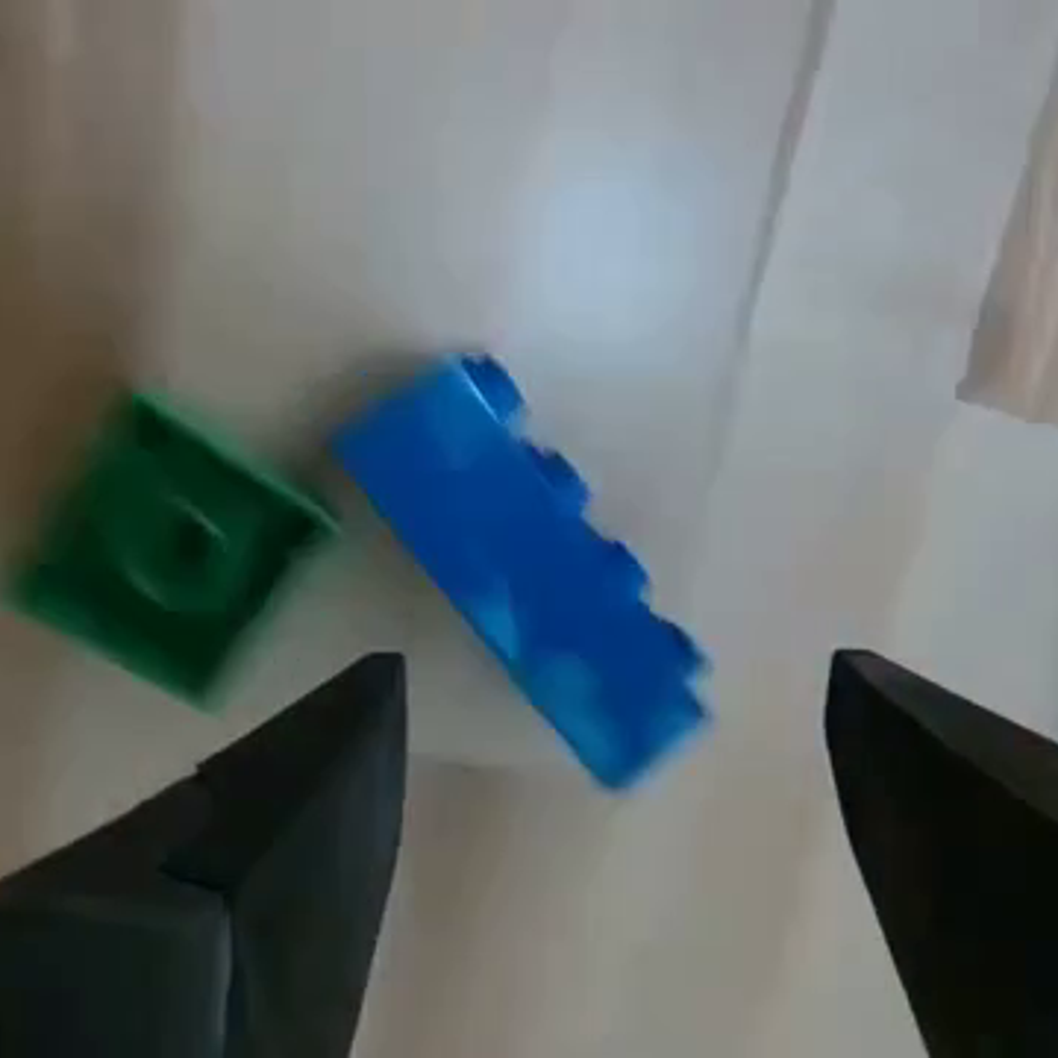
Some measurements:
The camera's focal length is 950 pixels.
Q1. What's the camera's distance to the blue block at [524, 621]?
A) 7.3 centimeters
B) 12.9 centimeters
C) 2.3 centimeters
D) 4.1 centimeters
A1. B

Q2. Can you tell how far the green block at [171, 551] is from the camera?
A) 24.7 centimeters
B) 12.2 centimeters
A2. B

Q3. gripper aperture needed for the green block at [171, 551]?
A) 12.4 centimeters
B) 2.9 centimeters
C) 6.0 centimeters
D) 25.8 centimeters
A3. B

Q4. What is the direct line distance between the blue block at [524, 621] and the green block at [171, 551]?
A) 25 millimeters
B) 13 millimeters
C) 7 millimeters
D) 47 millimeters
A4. D

